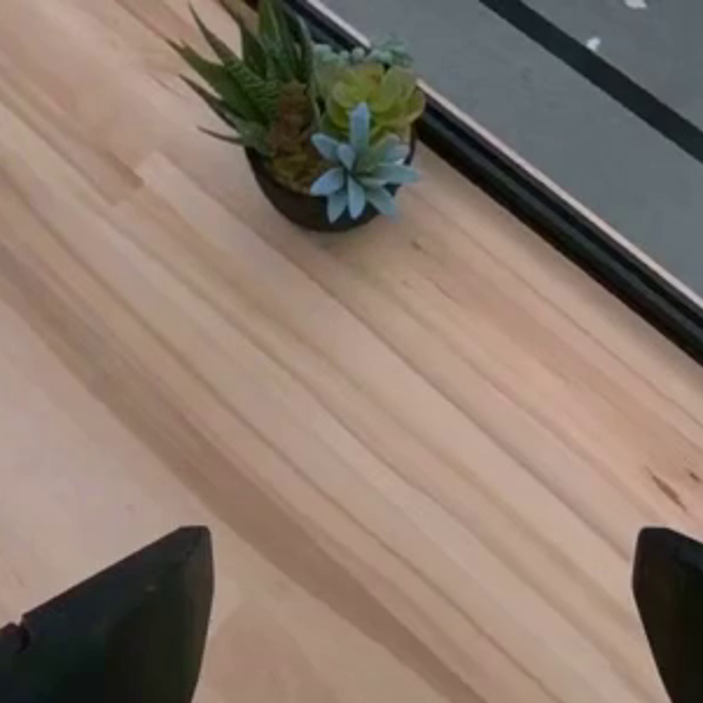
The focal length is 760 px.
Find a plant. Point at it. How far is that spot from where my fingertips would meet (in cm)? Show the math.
Where the fingertips would meet: pixel (434, 559), depth ≈ 10.9 cm
Plant: pixel (370, 171), depth ≈ 41.1 cm
Forward = object depth - fingertip depth = 41.1 - 10.9 = 30.2 cm
Right of the fingertips ≈ -0.5 cm
Down from the fingertips ≈ -15.8 cm
Straight-line distance = sqrt(forward^2 + right^2 + down^2) = sqrt(30.2^2 + (-0.5)^2 + (-15.8)^2) = 34.1 cm
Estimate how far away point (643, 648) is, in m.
0.42
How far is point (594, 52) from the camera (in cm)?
169.6
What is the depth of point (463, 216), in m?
0.51
